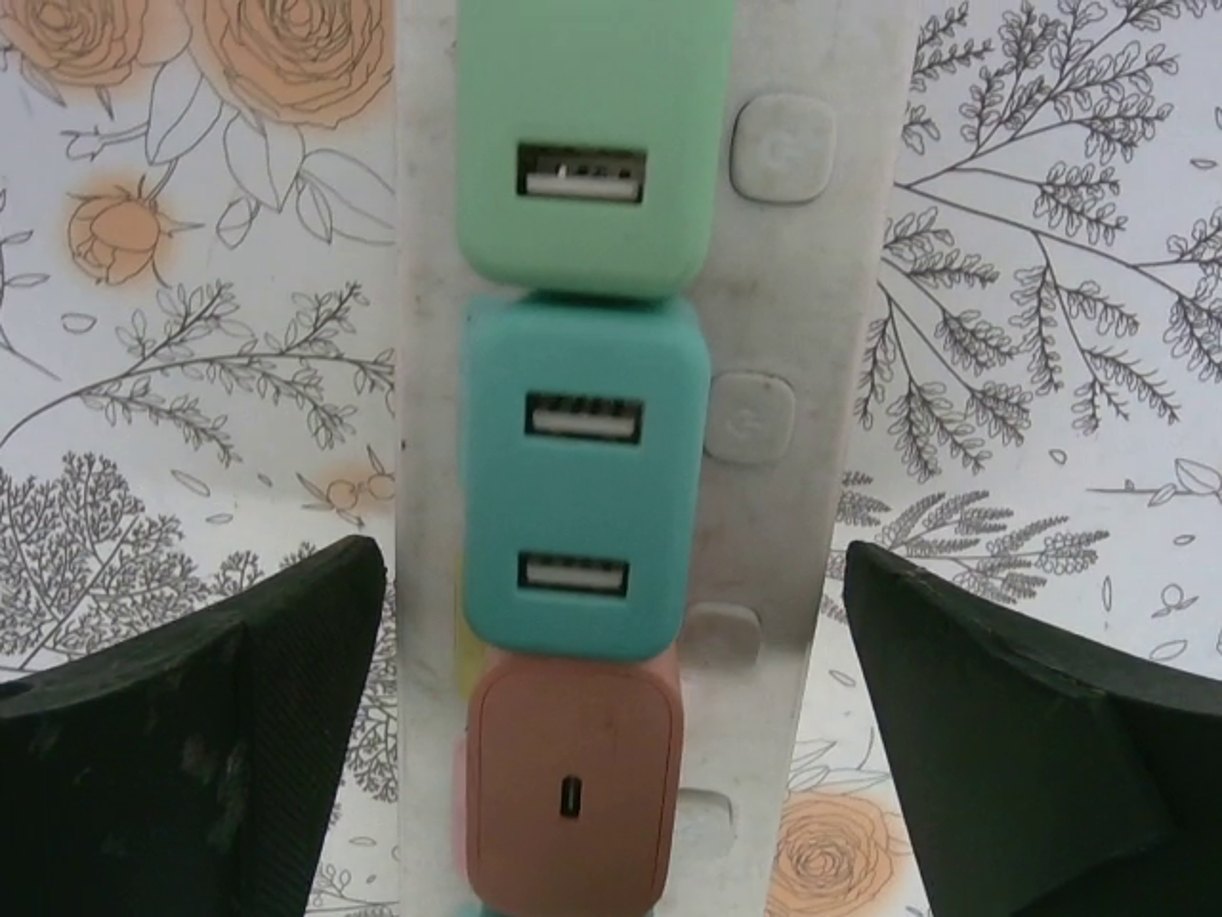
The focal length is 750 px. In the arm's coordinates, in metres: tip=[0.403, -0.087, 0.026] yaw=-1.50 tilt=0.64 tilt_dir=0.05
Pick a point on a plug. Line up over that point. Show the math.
Plug: pixel (587, 396)
Where the gripper would land: (610, 554)
Error right in the image ~ -0.002 m
Error up in the image ~ 0.041 m
Image right, in the arm's axes = (cos(yaw), sin(yaw)) = (cos(-1.50), sin(-1.50)) = (0.071, -0.997)
Image up, in the arm's axes = (-sin(yaw), cos(yaw)) = (0.997, 0.071)
Move = error right * image right + error up * image up = -0.002 * (0.071, -0.997) + 0.041 * (0.997, 0.071) = (0.041, 0.005) m
Target = tip + move = (0.403, -0.087) + (0.041, 0.005) = (0.444, -0.082) m
Length of the move = sqrt(0.041**2 + 0.005**2) = 0.041 m
Lined up before the move (within 0.02 m)? 0.041 >= 0.02, so no
